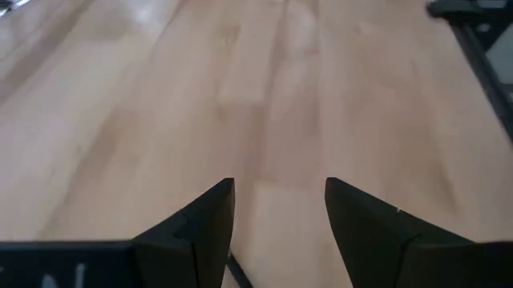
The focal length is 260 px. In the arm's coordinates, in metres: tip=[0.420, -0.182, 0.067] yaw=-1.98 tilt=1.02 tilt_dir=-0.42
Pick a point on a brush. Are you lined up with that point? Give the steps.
Brush: at (236, 274)
Where the gripper would land, going straight down: (274, 245)
Offset right in the image ≈ -0.023 m
Offset up in the image ≈ -0.018 m
Image right, in the arm's axes = (cos(yaw), sin(yaw)) = (cos(-1.98), sin(-1.98)) = (-0.398, -0.917)
Image up, in the arm's axes = (-sin(yaw), cos(yaw)) = (0.917, -0.398)
Move = offset right × image right + offset up × image up = -0.023 × (-0.398, -0.917) + (-0.018) × (0.917, -0.398) = (-0.007, 0.028) m
Target = tip + move = (0.420, -0.182) + (-0.007, 0.028) = (0.413, -0.154) m
Length of the move = √((-0.007)² + 0.028²) = 0.029 m
Lined up (within 0.02 m)? 0.029 ≥ 0.02, so no
